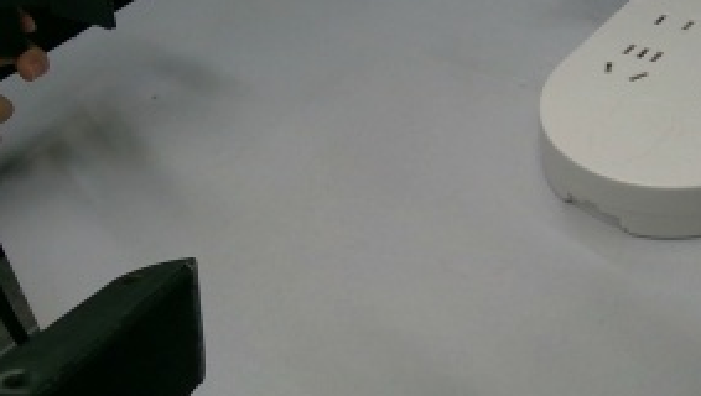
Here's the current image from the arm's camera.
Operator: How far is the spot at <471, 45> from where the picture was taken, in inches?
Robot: 12.5 inches
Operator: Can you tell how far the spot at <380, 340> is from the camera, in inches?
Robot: 8.2 inches
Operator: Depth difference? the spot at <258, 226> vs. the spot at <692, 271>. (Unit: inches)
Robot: 3.8 inches
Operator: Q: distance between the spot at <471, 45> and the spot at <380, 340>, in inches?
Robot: 7.5 inches
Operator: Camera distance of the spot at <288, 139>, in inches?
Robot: 12.5 inches
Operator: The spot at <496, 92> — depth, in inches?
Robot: 11.1 inches
